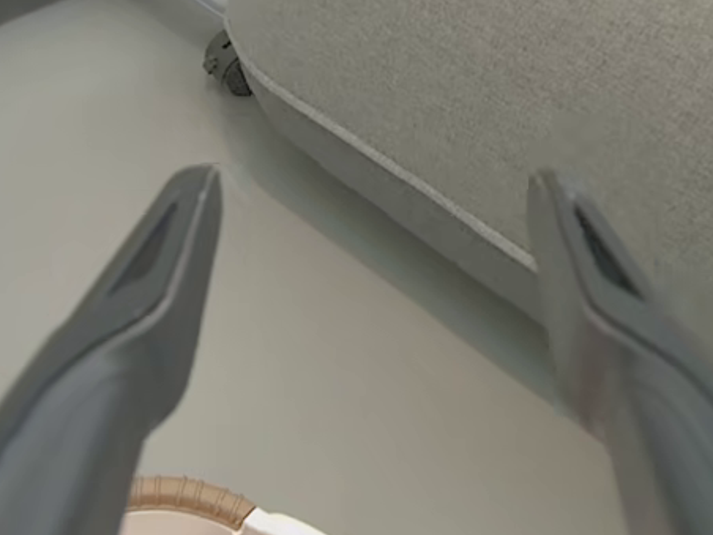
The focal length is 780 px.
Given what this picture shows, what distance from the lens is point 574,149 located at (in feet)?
1.25

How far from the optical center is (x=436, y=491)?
481 millimetres

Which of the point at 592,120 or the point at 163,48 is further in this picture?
the point at 163,48

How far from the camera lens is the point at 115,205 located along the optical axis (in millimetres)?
557

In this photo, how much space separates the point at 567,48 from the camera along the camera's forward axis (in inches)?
13.92

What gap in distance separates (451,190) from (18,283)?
287 mm

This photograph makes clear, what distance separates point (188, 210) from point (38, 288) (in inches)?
17.69

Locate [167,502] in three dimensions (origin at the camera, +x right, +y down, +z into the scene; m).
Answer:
(-0.070, 0.087, 0.303)

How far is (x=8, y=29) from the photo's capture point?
2.110ft

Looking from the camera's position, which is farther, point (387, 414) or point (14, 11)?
point (14, 11)

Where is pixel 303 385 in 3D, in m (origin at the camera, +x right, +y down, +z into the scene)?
(-0.033, 0.073, 0.504)

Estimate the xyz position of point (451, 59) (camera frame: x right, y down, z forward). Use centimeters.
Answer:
(5.1, -10.9, 39.4)

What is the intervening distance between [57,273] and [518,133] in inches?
12.40

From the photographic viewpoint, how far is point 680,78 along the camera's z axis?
13.07 inches

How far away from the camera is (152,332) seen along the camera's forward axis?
0.08 m

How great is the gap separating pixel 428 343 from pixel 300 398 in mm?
99

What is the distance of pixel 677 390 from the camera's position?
0.08 m

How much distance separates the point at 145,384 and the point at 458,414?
0.45 m

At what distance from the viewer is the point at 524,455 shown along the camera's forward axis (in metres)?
0.51

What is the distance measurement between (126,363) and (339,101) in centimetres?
40.5

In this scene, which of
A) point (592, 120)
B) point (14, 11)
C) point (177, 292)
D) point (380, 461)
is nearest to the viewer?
point (177, 292)

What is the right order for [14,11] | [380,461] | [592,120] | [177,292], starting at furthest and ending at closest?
[14,11], [380,461], [592,120], [177,292]

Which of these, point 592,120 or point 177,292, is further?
point 592,120
